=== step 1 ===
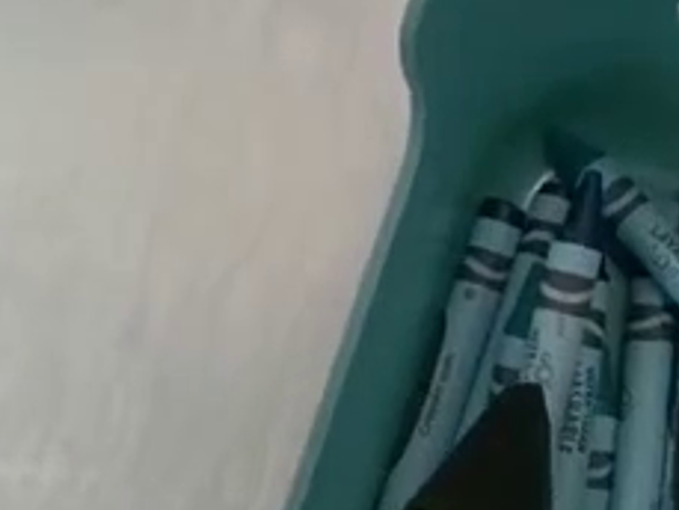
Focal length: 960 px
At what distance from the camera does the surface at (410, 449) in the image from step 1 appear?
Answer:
Approximately 0.162 metres.
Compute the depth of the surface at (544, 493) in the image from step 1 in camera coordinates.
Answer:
Approximately 0.076 metres.
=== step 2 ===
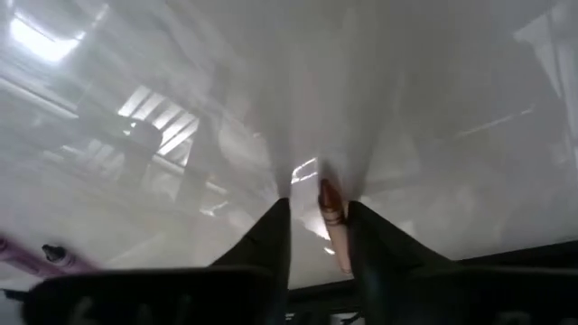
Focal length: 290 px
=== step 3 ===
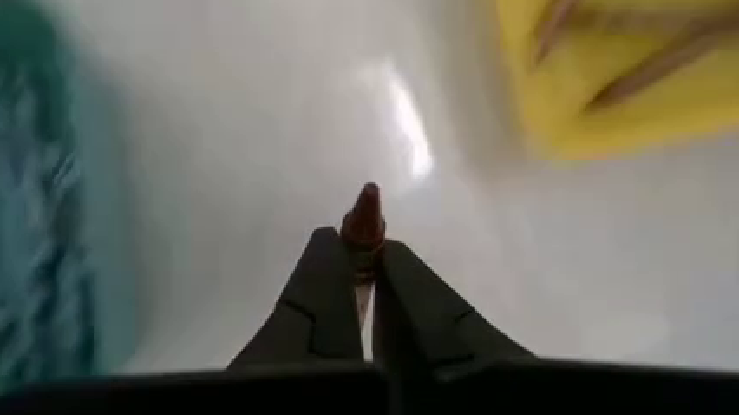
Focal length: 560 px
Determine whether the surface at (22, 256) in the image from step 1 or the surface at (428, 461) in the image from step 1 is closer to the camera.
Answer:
The surface at (428, 461) in the image from step 1.
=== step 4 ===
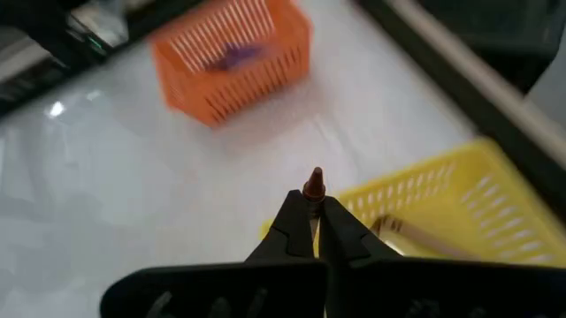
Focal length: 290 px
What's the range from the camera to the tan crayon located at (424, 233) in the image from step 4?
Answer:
Approximately 0.217 metres.
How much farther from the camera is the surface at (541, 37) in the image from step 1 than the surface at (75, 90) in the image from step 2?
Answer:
0.076 metres.
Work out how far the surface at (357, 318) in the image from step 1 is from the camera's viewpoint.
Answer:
Approximately 0.147 metres.
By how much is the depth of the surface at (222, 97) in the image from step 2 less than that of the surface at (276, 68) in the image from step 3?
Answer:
0.161 metres.
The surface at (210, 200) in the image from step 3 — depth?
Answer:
Approximately 0.232 metres.
